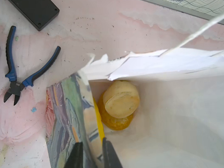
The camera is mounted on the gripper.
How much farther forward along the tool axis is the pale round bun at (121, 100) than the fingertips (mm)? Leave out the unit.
161
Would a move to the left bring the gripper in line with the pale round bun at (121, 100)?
No
